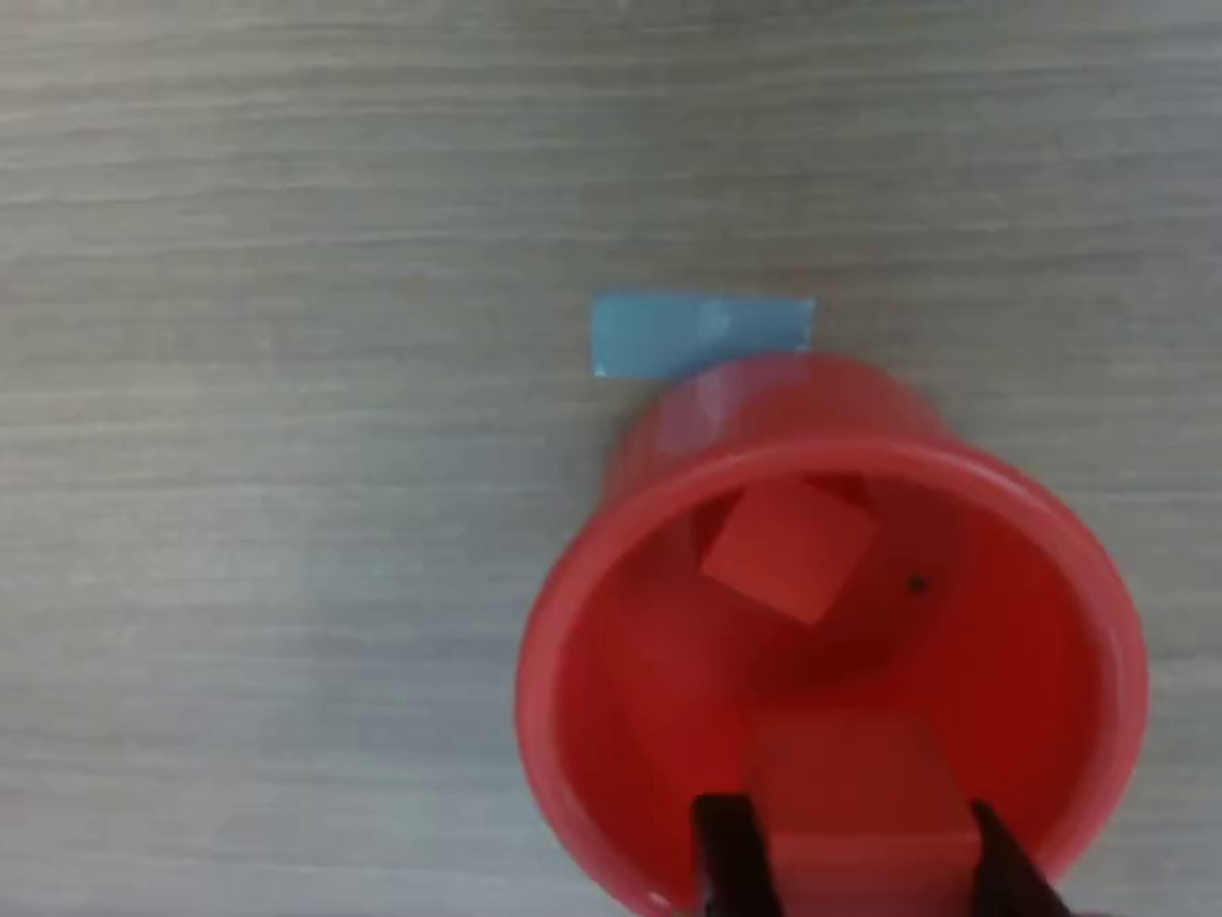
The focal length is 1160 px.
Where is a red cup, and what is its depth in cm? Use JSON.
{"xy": [982, 621], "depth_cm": 22.6}
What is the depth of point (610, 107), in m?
0.218
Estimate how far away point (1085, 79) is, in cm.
21.3
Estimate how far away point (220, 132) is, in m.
0.223
